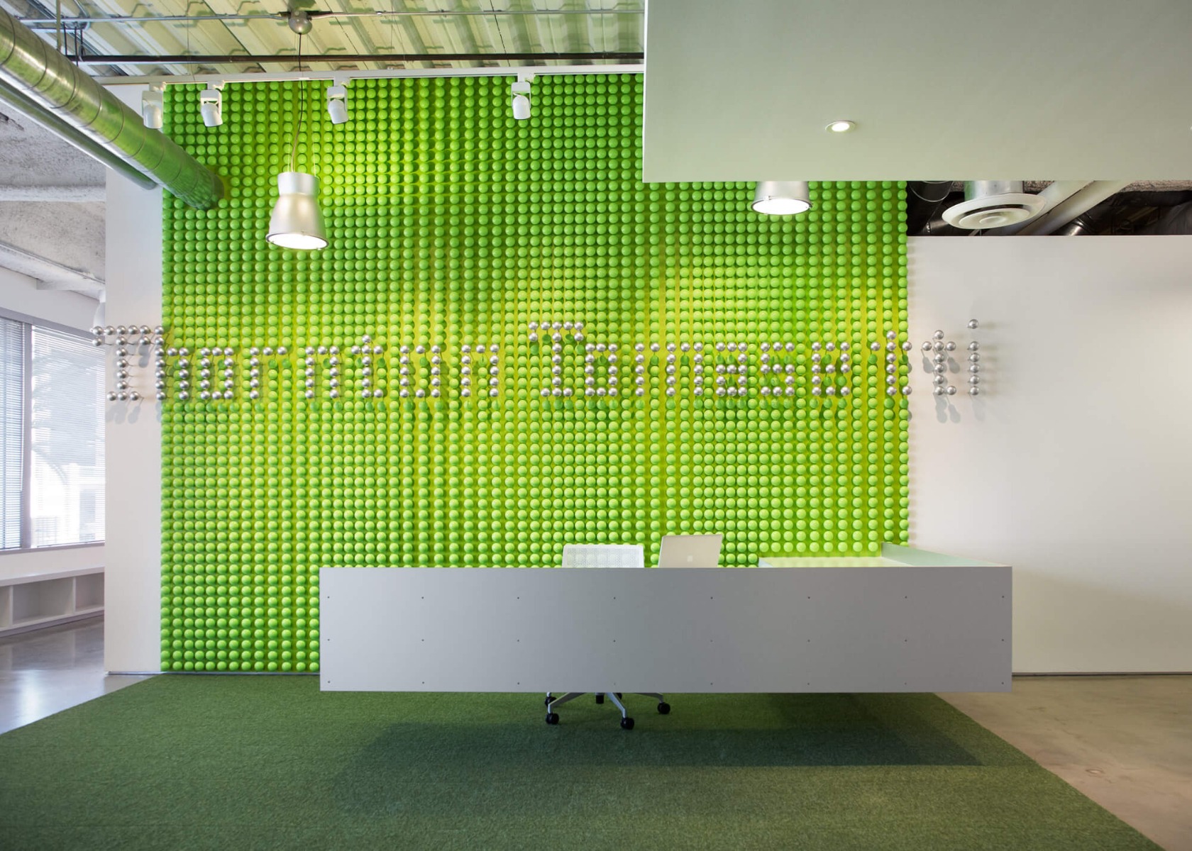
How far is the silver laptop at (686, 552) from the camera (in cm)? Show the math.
Edges: (659, 551), (720, 551)
Physical size ≈ 36.2 cm
Size in the image = 720 - 659 = 61 px
Focal length ≈ 800 px
Distance from the camera = focal length * physical size / size in the image = 800 * 36.2 / 61 = 474.8 cm
